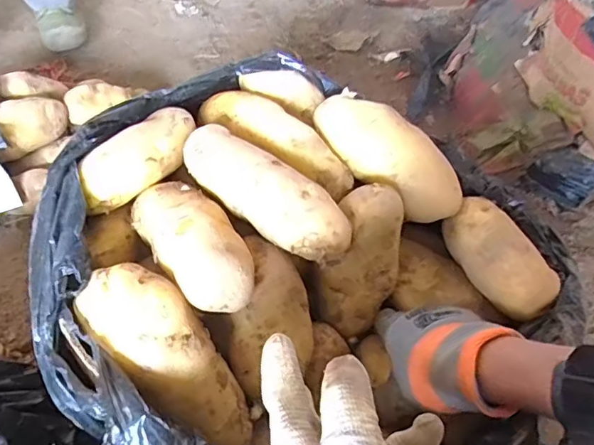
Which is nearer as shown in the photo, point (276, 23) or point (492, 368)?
point (492, 368)

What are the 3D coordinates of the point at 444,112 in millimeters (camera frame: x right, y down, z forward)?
(299, -223, 1071)

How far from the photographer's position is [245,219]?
1.489ft

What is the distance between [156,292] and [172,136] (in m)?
0.17

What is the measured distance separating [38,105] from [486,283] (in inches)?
26.70

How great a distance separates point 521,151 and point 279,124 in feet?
1.83

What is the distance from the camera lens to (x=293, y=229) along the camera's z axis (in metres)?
0.43

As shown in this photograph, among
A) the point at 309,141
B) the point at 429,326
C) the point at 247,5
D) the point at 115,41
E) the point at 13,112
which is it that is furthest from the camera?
the point at 247,5

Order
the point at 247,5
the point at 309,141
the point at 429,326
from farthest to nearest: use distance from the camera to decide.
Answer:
the point at 247,5
the point at 309,141
the point at 429,326

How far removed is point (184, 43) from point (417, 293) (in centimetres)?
88.0

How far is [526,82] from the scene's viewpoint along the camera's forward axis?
2.996 feet

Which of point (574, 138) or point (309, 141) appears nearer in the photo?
point (309, 141)

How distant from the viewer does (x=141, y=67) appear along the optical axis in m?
1.08

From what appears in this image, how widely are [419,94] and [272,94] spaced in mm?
603

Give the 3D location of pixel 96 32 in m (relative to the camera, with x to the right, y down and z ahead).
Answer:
(-0.451, -0.427, 1.135)

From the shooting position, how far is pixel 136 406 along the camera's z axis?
1.111 ft

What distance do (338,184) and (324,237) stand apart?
0.09 meters

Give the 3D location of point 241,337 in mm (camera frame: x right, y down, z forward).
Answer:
(-46, 95, 424)

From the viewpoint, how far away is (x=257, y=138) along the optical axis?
1.648ft

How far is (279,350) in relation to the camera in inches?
11.83

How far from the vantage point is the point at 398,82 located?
3.806ft

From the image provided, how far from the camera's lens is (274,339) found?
1.011ft

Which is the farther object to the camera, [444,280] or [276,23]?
[276,23]
